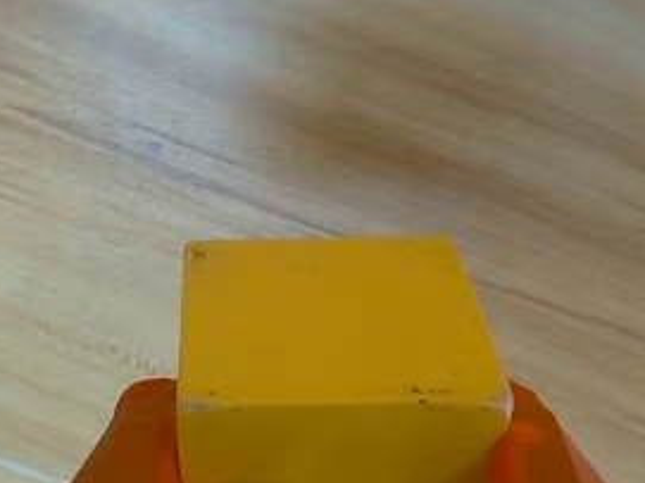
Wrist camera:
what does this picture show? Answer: a close-up of a yellow block between two orange gripper fingers, with a light wood-grain surface behind it.
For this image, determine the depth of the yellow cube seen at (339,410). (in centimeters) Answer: About 11.6 cm.
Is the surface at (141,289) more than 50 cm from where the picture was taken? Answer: Nope.
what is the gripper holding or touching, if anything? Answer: a yellow block
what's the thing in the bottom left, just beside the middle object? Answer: it's an orange gripper finger.
